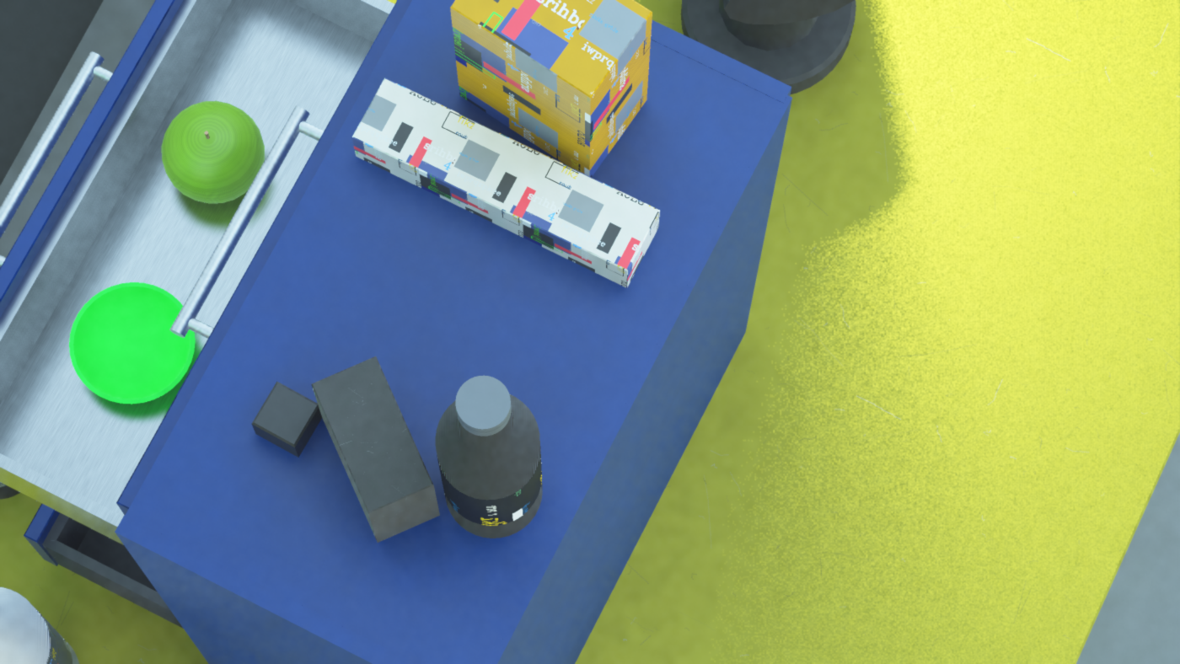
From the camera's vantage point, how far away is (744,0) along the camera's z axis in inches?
96.48

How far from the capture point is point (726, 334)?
243.3cm

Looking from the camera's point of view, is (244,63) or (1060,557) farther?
(1060,557)

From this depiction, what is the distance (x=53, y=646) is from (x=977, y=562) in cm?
72.7

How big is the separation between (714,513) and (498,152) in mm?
651

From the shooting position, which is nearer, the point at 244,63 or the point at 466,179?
the point at 466,179

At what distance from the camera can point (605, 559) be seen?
92.10 inches

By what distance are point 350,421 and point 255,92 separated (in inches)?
17.90

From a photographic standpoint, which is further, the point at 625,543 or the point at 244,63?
the point at 625,543

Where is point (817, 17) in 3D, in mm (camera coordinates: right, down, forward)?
(186, -257, 2627)

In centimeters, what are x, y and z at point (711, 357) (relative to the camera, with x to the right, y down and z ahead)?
(9.1, 1.9, 239.7)

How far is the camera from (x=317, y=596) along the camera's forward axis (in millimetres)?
1954

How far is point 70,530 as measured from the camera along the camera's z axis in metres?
2.488

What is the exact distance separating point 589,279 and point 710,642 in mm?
607

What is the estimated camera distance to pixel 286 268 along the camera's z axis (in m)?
2.007

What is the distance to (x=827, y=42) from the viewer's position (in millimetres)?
2628

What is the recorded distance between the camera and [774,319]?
2.605m
